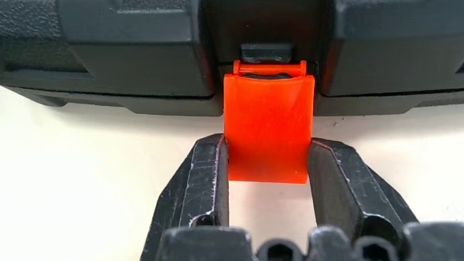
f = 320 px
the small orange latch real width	0.027m
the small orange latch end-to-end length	0.038m
